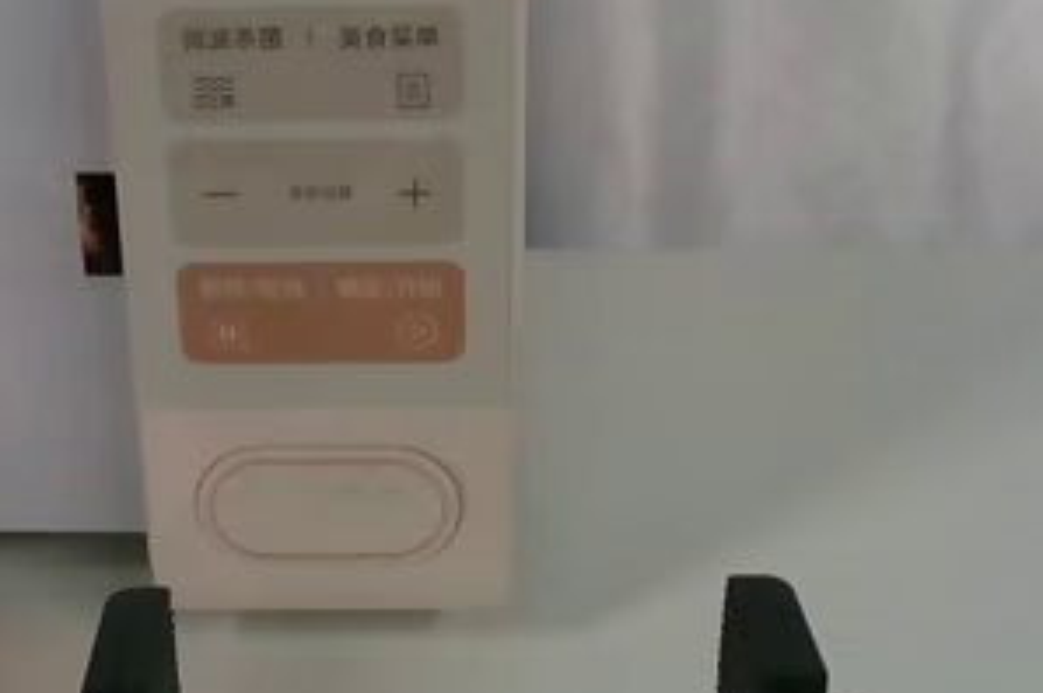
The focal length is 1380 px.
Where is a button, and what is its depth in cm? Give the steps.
Location: (281, 505)
Edge pixels: (197, 503), (460, 503)
Size in the image = 460 - 197 = 263 px
Physical size ≈ 5.7 cm
Depth = focal length * physical size / size in the image = 1380 * 5.7 / 263 = 29.9 cm
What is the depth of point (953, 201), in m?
0.603
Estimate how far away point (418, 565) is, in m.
0.302
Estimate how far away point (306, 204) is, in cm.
27.3
